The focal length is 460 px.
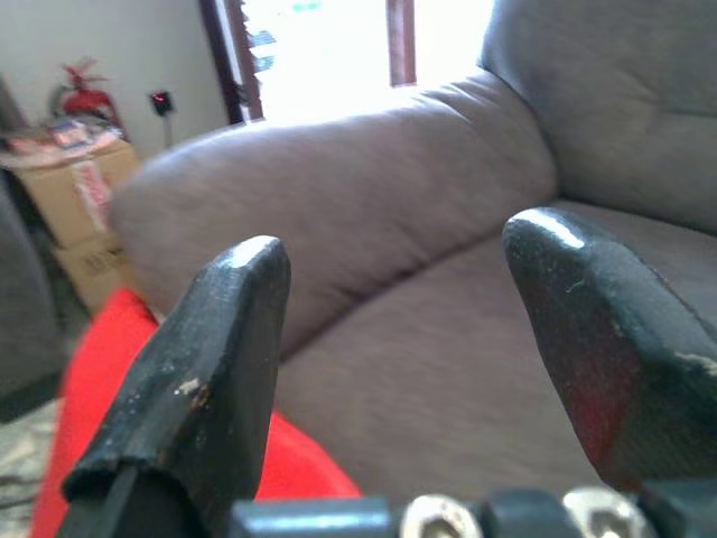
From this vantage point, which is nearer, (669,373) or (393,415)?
(669,373)

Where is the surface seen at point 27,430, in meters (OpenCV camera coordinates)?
(-0.678, 0.345, 0.922)

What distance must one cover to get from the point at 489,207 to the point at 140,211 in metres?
0.394

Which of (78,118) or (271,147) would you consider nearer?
(271,147)

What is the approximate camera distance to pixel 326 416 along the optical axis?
367mm

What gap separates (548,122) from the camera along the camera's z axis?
0.637m

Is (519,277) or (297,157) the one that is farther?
(297,157)

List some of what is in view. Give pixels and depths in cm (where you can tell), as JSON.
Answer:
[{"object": "sofa armrest", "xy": [337, 191], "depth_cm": 47.7}, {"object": "pillow", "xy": [112, 392]}]

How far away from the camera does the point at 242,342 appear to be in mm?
65

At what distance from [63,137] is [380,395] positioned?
98.5 cm

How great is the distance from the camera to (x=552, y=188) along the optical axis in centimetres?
62.9

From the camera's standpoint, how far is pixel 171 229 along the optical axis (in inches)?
16.56

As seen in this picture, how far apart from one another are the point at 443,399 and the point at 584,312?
0.985 feet

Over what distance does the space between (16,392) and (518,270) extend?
113.4cm

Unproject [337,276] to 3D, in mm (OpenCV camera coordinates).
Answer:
(-20, 13, 448)

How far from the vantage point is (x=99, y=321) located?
44.5cm

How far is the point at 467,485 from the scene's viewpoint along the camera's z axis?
290 mm

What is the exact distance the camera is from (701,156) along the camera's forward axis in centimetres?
51.2
